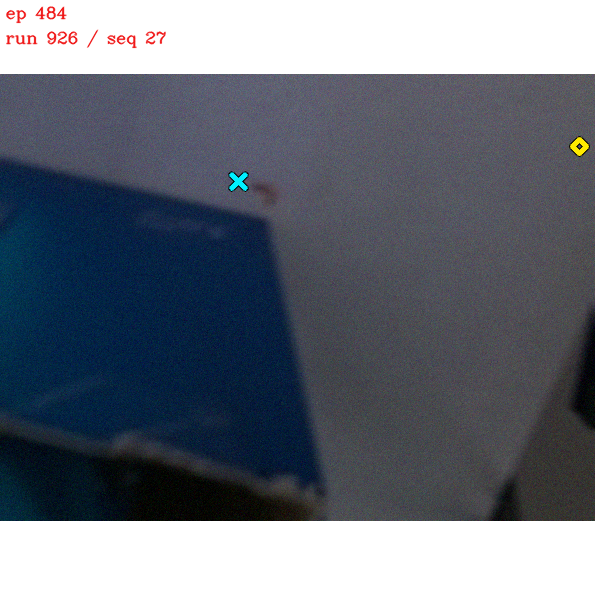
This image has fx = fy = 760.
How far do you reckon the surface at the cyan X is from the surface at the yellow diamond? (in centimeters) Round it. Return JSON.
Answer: {"answer_cm": 13}
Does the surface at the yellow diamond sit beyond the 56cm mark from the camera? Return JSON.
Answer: {"answer": false}
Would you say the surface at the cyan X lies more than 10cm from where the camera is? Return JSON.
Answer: {"answer": true}
